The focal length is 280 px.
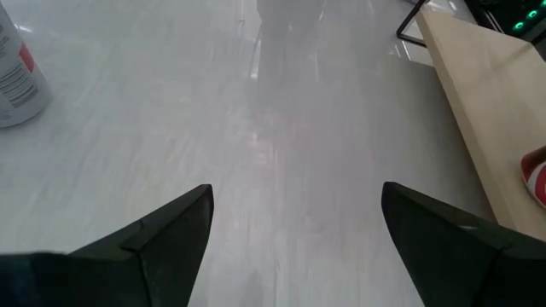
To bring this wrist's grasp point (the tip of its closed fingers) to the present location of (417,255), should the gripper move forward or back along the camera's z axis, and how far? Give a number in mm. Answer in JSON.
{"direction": "back", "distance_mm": 25}

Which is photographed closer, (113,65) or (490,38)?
(113,65)

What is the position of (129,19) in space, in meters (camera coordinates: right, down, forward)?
(-0.143, -0.136, 0.275)

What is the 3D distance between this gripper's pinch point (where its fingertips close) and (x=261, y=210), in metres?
0.106

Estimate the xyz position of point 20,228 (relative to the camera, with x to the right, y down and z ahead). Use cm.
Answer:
(-15.0, 4.5, 16.3)

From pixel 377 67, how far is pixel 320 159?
0.176 meters

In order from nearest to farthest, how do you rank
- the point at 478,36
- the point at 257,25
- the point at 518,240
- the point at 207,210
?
1. the point at 518,240
2. the point at 207,210
3. the point at 257,25
4. the point at 478,36

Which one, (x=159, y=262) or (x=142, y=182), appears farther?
(x=142, y=182)

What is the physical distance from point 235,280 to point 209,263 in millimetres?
20

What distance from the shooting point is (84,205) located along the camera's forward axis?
17.9cm

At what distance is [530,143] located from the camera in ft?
0.904

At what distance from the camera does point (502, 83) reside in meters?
0.322

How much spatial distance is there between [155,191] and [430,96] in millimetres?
339

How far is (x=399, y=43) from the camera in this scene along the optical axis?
15.57 inches

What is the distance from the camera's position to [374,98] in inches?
12.46

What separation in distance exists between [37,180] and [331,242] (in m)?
0.209

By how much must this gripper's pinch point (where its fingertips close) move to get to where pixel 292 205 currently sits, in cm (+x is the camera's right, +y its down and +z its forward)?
(0.6, 2.2, 11.1)

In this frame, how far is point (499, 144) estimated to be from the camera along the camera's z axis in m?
0.263

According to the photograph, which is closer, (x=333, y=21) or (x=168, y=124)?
(x=168, y=124)

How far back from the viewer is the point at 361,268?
0.209 m

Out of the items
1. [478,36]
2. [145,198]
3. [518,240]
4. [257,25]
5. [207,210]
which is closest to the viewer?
[518,240]

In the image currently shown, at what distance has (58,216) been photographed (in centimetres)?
17.2

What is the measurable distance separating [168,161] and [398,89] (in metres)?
0.282

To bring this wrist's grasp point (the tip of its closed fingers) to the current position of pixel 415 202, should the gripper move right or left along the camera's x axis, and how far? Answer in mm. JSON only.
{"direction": "right", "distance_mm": 34}

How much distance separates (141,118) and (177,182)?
64 mm

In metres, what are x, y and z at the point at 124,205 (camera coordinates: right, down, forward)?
(-0.099, 0.034, 0.186)

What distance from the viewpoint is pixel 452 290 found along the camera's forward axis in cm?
7.1
